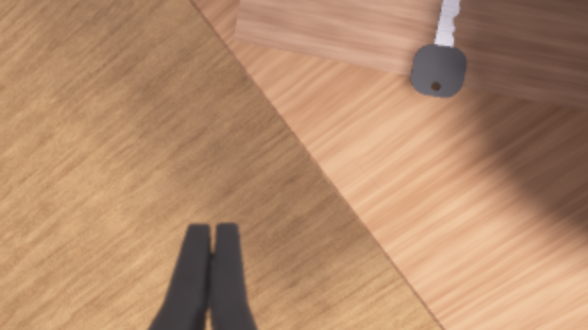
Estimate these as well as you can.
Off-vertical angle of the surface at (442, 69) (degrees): 90
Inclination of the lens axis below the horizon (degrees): 76
